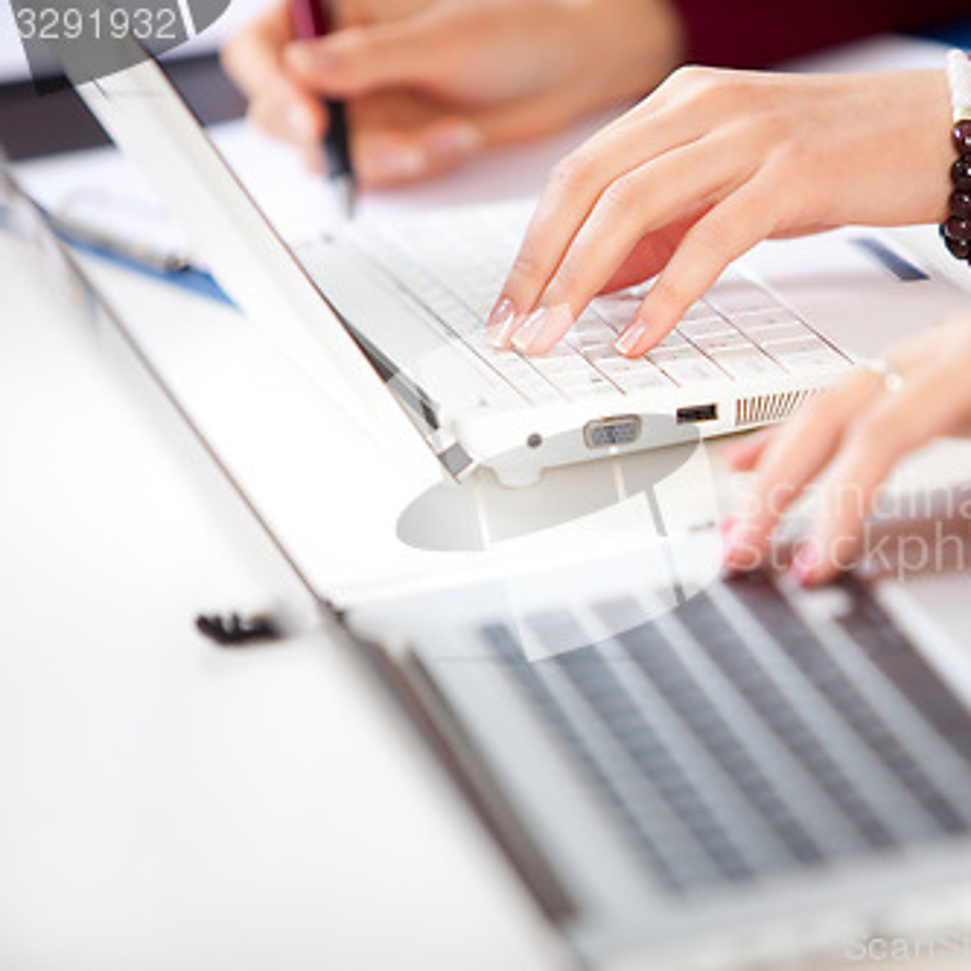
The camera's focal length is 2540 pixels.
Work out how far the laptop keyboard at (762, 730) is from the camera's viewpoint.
~63 cm
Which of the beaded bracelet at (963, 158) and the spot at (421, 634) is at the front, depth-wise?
The spot at (421, 634)
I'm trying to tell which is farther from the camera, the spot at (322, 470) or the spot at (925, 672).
The spot at (322, 470)
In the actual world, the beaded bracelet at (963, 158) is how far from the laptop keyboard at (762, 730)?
~28 cm
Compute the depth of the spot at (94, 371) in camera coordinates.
~85 cm
